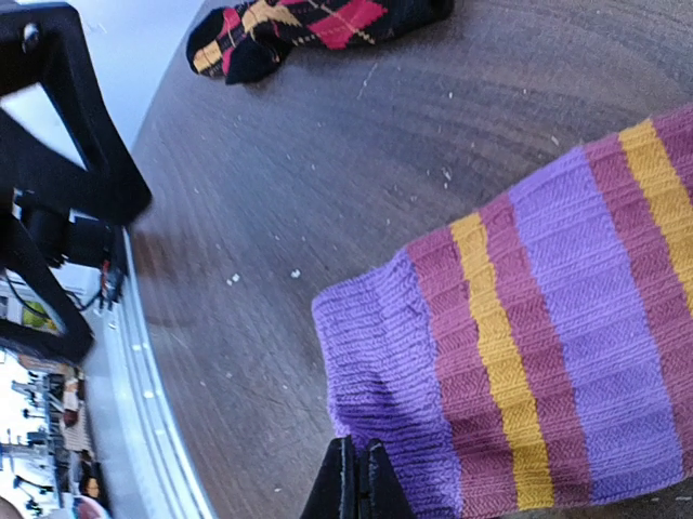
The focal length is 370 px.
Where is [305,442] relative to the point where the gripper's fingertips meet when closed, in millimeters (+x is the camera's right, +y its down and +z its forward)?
(-20, 19, 40)

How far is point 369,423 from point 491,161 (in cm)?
8.5

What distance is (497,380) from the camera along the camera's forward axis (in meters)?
0.082

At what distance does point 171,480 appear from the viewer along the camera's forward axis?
214mm

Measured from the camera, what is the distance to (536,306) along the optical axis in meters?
0.078

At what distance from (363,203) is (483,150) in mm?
49

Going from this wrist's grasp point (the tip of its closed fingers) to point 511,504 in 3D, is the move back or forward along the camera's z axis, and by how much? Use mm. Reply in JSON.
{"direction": "back", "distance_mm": 20}

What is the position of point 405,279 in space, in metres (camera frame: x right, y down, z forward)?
(0.016, 0.007, 0.108)

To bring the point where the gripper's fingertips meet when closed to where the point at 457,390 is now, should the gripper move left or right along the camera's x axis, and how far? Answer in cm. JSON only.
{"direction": "right", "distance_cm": 2.6}

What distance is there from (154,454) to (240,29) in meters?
0.362

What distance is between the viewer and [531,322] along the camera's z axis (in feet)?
0.258

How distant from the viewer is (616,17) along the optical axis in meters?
0.076

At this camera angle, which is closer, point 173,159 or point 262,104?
point 262,104

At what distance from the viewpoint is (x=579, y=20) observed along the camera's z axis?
84 millimetres

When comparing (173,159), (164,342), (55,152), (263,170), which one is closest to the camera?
(55,152)

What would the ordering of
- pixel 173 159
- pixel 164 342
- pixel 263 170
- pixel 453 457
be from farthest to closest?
pixel 173 159, pixel 164 342, pixel 263 170, pixel 453 457

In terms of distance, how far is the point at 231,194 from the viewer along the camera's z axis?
209mm

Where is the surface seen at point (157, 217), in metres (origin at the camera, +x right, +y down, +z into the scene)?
(-0.183, -0.037, 0.312)

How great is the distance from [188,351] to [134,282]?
17.3cm

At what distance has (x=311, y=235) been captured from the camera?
0.497 feet

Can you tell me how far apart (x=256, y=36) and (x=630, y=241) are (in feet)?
0.679

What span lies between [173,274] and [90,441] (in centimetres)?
42.3

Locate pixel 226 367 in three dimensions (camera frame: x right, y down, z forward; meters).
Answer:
(-0.066, 0.058, 0.179)

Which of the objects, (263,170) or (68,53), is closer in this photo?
(68,53)

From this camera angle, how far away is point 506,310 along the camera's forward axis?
84 mm

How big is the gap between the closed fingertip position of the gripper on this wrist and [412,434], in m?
0.016
